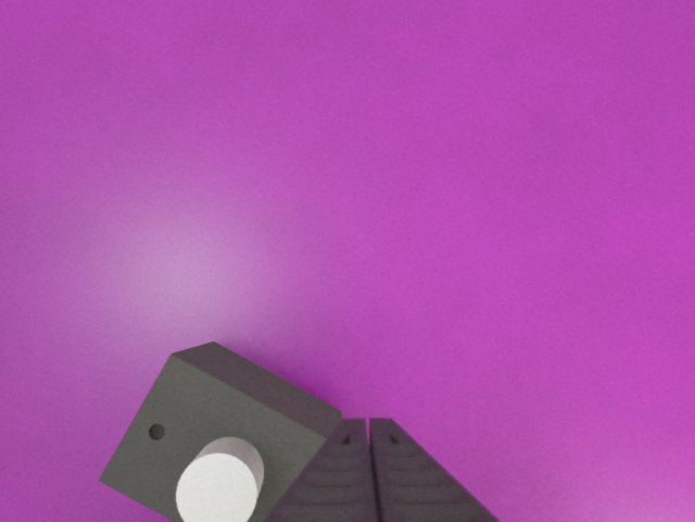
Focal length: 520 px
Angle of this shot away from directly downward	6°
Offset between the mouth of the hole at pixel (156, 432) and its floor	0.004 m
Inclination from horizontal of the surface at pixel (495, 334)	0°
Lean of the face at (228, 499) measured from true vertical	90°
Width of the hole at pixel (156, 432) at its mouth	0.006 m
